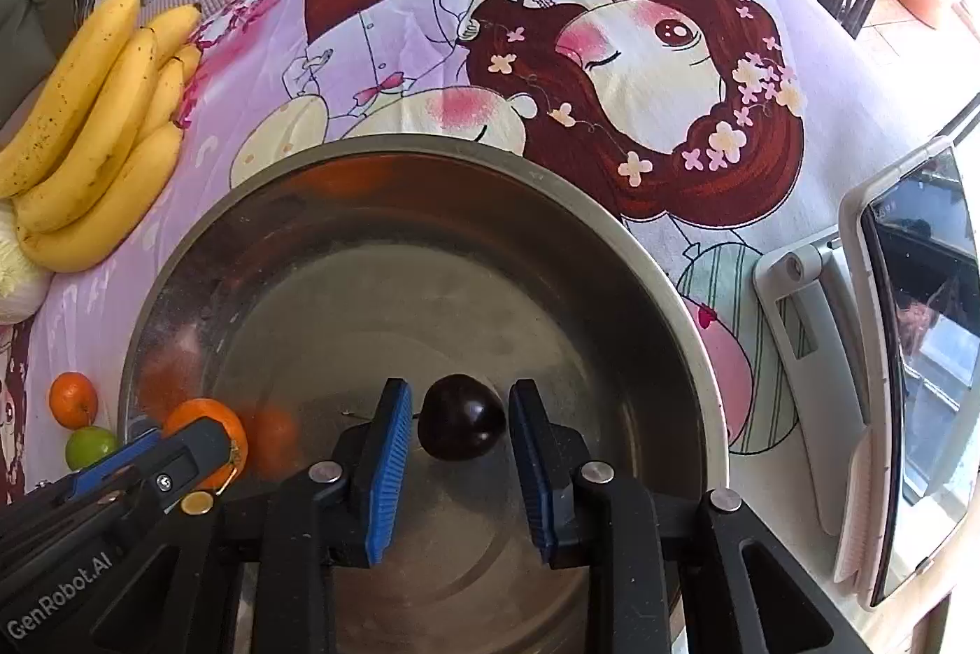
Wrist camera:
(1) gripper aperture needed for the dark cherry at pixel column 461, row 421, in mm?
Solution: Edge to edge, the dark cherry at pixel column 461, row 421 spans 26 mm.
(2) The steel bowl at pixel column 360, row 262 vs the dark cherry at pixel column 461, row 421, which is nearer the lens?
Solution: Between the steel bowl at pixel column 360, row 262 and the dark cherry at pixel column 461, row 421, the one closer to the camera is the dark cherry.
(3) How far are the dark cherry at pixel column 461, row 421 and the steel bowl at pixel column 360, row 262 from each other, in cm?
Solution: Measured point to point, the dark cherry at pixel column 461, row 421 and the steel bowl at pixel column 360, row 262 are 7.6 cm apart.
